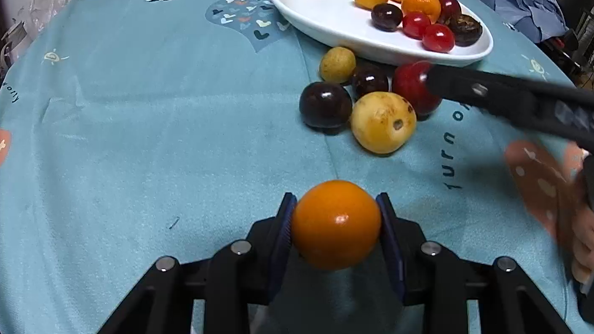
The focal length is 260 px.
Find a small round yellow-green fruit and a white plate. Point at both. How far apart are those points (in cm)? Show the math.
Small round yellow-green fruit: at (382, 117), depth ≈ 13.7 cm
White plate: at (375, 43), depth ≈ 17.4 cm
Offset across the image ≈ 5.5 cm
Depth offset = 17.4 - 13.7 = 3.7 cm
Distance = √(offset across the image² + depth offset²) = √(5.5² + 3.7²) = 6.6 cm
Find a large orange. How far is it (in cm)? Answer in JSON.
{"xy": [335, 225], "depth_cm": 9.1}
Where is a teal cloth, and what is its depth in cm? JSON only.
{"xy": [156, 132], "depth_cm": 13.9}
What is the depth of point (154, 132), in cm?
13.9
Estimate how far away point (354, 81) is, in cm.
17.4
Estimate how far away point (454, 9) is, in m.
0.27
